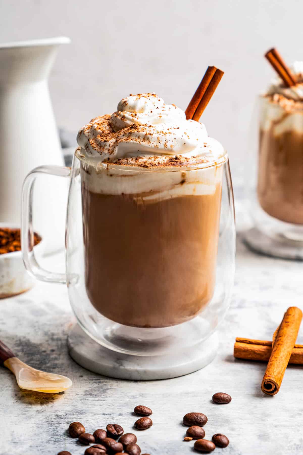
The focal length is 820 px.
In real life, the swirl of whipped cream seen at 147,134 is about 74 mm long.
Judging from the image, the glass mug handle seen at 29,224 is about 65 mm long.
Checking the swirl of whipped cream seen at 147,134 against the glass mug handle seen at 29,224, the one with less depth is the swirl of whipped cream.
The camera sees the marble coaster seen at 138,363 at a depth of 454 mm.
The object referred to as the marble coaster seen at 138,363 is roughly 77 mm long.
